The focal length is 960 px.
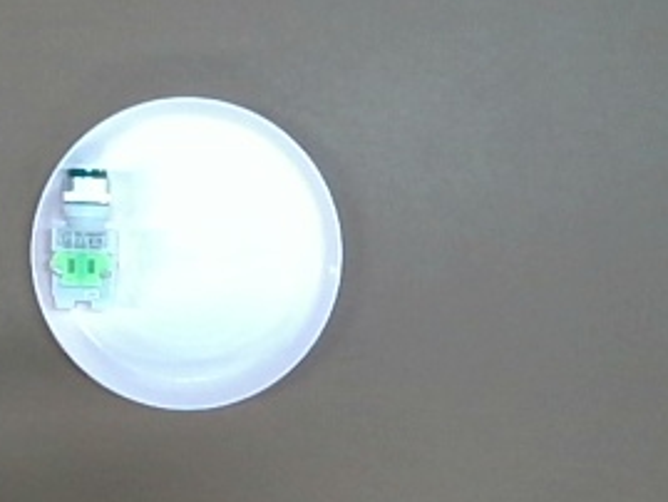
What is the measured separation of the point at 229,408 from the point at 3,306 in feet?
0.504

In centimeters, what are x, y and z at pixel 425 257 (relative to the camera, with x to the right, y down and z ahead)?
(5.4, 0.5, 60.2)

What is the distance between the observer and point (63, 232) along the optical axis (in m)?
0.551

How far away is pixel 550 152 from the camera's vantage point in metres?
0.608

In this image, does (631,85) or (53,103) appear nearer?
(53,103)

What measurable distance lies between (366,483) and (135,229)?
0.701ft

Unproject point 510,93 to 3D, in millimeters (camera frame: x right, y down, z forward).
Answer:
(103, -92, 605)

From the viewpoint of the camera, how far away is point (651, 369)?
620 millimetres

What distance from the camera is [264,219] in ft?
1.920

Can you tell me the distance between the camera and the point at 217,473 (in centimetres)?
59.1

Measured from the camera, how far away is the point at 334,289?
22.94 inches

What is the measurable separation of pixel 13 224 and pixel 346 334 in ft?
0.705

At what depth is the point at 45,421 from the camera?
0.578m

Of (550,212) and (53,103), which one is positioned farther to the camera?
(550,212)

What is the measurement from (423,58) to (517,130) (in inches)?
2.81

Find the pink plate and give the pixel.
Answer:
[237,264]

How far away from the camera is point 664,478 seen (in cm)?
62.4
